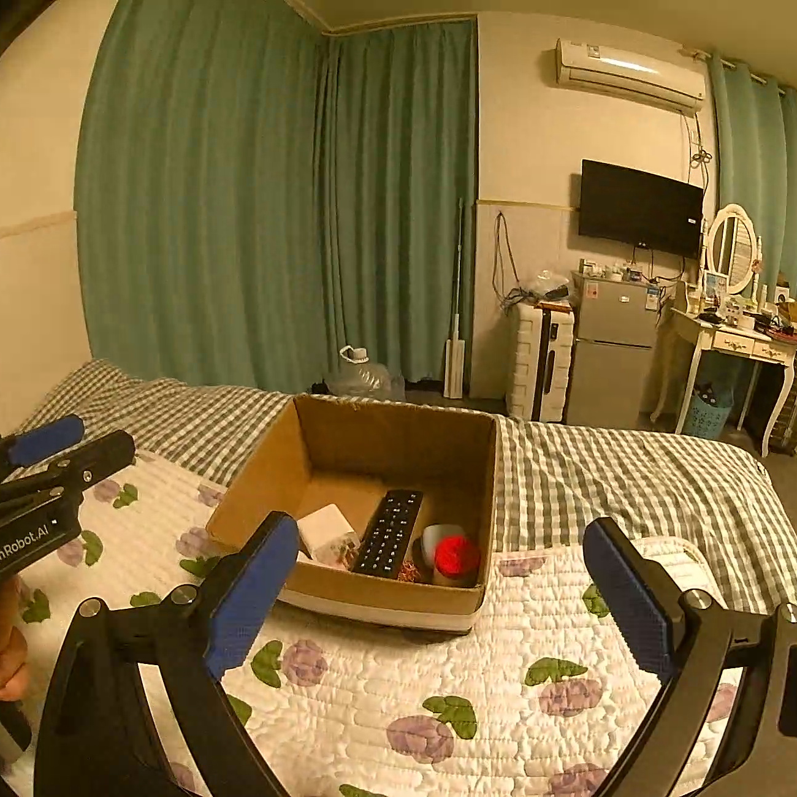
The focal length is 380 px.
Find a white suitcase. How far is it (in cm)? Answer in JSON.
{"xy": [542, 333], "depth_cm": 167.8}
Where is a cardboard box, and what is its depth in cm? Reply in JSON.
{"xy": [325, 452], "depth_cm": 42.9}
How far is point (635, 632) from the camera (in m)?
0.072
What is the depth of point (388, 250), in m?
2.070
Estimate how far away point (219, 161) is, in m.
1.068
